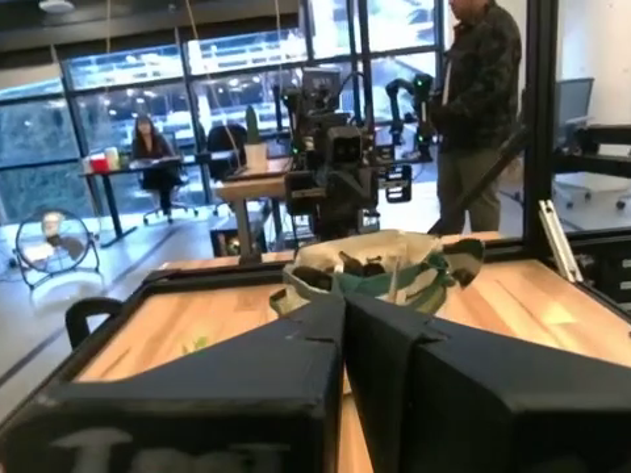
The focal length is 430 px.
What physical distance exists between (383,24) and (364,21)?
0.20 meters

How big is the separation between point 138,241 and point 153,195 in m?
0.53

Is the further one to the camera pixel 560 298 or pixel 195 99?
pixel 195 99

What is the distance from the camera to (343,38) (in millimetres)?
4324

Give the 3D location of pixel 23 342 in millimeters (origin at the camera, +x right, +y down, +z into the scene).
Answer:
(-1807, 653, 2547)

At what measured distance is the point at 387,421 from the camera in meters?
0.07

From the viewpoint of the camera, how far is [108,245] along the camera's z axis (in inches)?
172.89

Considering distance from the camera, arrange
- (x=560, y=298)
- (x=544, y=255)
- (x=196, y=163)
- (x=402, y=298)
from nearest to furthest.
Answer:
(x=402, y=298)
(x=560, y=298)
(x=544, y=255)
(x=196, y=163)

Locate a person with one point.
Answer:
[479, 91]

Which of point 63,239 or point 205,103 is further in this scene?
point 205,103

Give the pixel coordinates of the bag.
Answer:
[380, 268]

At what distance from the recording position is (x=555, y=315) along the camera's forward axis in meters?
0.59

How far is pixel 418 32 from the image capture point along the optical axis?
4.34 meters

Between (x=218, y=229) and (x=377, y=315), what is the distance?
2766 millimetres

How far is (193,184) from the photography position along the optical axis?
450.5 cm

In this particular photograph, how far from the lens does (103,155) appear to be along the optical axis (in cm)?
427.6

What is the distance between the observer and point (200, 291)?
808 millimetres

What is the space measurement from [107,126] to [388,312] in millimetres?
5139

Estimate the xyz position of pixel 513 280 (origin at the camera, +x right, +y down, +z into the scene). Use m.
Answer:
(0.328, 0.073, 0.713)
